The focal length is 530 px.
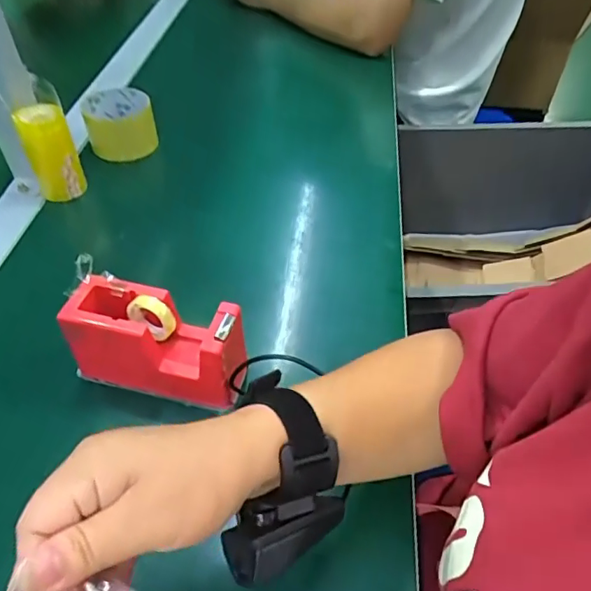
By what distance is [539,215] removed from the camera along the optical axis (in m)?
1.072

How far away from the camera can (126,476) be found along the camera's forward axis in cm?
21.9

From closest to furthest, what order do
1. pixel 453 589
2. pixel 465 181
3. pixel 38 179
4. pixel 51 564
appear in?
pixel 51 564 → pixel 453 589 → pixel 38 179 → pixel 465 181

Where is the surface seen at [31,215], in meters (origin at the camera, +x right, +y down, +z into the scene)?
(-0.295, -0.090, 0.598)

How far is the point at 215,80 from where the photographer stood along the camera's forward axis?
1181 millimetres

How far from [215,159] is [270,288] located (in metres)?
0.425

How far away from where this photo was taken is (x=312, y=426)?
27.0cm

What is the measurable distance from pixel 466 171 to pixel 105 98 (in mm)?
647

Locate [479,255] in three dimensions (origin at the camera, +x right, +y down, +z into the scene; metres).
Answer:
(0.315, -0.068, 0.893)

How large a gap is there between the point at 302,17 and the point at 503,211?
21.62 inches

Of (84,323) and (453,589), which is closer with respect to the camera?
(453,589)

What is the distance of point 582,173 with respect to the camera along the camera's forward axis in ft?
3.091

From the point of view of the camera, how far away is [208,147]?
132.6 centimetres

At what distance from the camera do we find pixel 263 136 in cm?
121.0

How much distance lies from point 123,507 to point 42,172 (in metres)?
0.486

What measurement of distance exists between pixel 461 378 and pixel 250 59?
982 mm

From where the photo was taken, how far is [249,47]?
1.083 m

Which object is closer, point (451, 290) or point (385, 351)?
point (385, 351)

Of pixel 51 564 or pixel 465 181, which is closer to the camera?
pixel 51 564

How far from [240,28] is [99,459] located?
105.0 centimetres

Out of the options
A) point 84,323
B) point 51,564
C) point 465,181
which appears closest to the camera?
point 51,564

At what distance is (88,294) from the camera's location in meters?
0.402

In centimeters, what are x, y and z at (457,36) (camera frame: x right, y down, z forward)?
(23.8, -38.2, 77.8)
